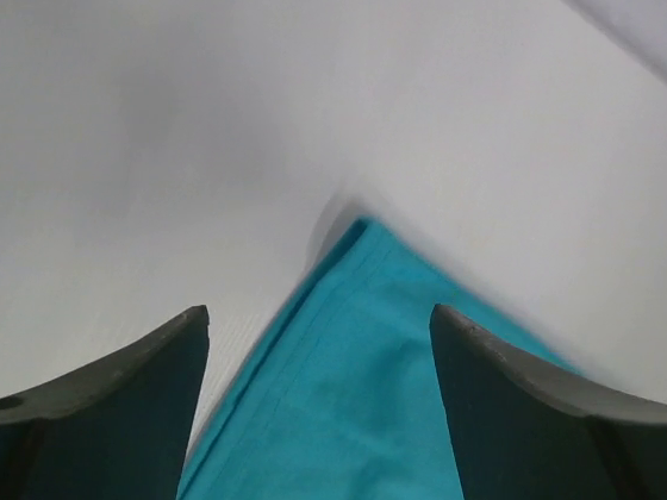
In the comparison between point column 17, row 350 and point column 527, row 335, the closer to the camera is point column 17, row 350.
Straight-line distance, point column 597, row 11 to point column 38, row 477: 27 cm.
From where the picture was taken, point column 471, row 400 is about 11 cm away.
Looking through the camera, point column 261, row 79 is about 19 cm away.
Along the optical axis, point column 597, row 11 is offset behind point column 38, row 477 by 16 cm.
